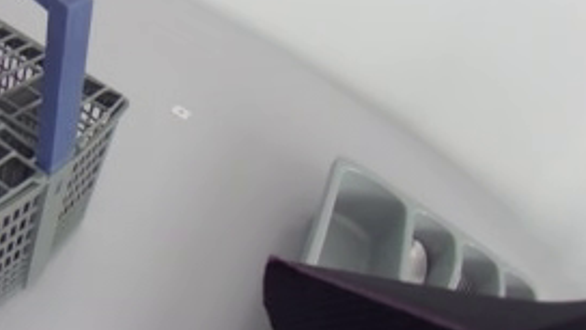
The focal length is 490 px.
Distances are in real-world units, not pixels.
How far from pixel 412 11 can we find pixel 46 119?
0.57 m

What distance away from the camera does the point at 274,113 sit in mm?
580

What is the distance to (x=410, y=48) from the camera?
2.228 feet

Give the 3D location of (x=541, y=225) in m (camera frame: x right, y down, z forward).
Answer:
(0.431, 0.101, 0.752)

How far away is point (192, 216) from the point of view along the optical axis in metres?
0.40

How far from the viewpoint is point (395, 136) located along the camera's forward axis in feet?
2.28

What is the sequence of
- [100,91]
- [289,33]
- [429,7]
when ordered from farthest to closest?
[289,33], [429,7], [100,91]

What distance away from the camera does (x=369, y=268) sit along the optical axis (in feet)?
1.48

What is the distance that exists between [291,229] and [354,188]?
72 millimetres

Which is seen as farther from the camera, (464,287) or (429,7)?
(429,7)

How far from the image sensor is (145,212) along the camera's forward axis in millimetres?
378

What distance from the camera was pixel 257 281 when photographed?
0.39 m

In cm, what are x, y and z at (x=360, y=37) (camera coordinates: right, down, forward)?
(10.4, -17.8, 69.2)

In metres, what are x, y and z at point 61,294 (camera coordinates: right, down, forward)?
(-0.148, 0.088, 0.291)

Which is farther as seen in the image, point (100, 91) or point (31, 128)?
point (100, 91)

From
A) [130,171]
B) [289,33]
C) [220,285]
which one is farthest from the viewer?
[289,33]

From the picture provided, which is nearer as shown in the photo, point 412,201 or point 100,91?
point 100,91

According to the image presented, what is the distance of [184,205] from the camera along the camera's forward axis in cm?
40.5

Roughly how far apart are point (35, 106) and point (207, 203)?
0.21 metres

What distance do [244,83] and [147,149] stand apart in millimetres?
204

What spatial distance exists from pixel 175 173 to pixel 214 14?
1.225ft

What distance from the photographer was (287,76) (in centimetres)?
66.8

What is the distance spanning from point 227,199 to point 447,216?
316mm
